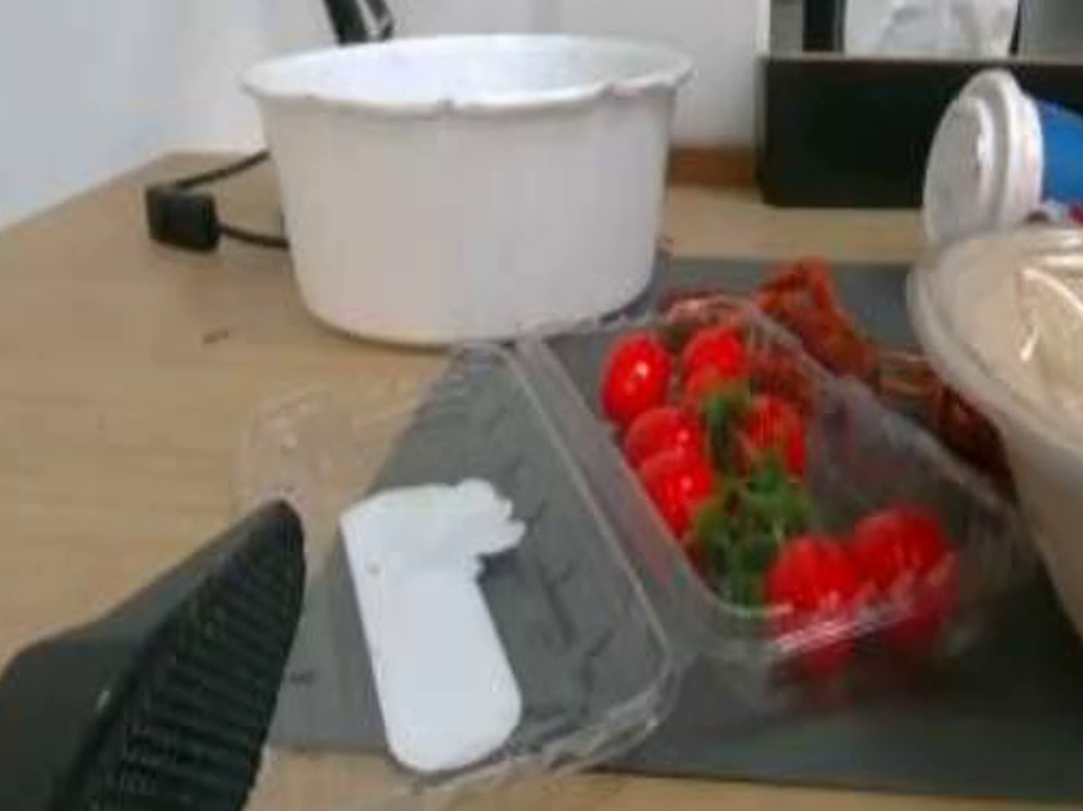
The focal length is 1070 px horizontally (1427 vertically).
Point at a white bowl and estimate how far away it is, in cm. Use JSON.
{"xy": [468, 181], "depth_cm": 46.8}
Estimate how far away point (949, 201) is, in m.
0.553
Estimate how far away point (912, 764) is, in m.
0.264
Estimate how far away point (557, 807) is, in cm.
25.1
